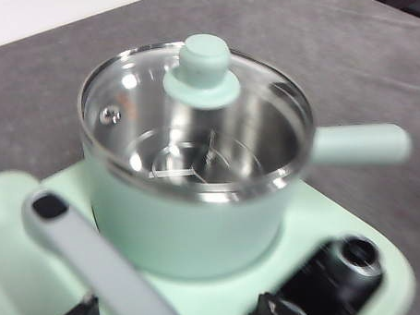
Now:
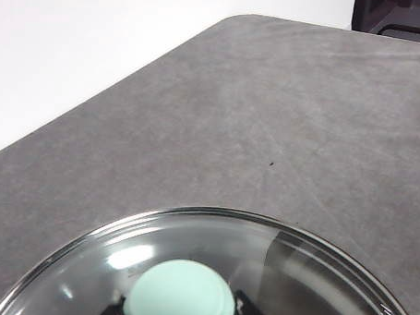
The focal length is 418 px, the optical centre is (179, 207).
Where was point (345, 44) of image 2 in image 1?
[351, 4]
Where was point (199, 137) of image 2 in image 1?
hidden
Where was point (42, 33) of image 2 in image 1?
out of view
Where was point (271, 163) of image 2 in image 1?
hidden
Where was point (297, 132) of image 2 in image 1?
[293, 59]
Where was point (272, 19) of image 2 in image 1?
out of view
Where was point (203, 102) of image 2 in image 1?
[225, 24]
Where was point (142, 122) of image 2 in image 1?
[173, 29]
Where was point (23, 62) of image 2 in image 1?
out of view
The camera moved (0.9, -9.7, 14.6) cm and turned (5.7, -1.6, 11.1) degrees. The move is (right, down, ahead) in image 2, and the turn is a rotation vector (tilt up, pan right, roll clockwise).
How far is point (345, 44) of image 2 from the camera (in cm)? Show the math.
In image 1: (351, 4)
Lens distortion: small
Without the rotation = (351, 4) rotated by (-5.7, 1.6, -11.1) degrees = (319, 22)
Parallax in x = 319 - 345 = -26 px
Pixels from centre = 319 - 179 = 140 px
Depth = (focal length * move right - pixels from centre * move ahead) / parallax = (418 * 0.9 - 140 * 14.6) / (-26) = (376.2 - 2044) / (-26) = -1667.8 / (-26) = 64.1 cm
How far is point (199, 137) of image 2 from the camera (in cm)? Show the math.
In image 1: hidden, so can't triangulate
Estimated depth ~ 49.6 cm
